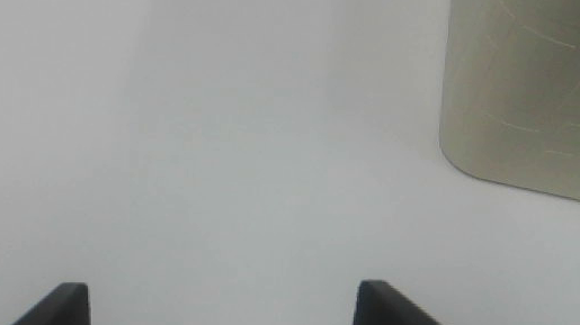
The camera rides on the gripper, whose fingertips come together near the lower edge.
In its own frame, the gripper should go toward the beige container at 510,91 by 16.4 centimeters right and 0.5 centimeters up.
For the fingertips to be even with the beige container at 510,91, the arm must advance 20.3 centimeters.
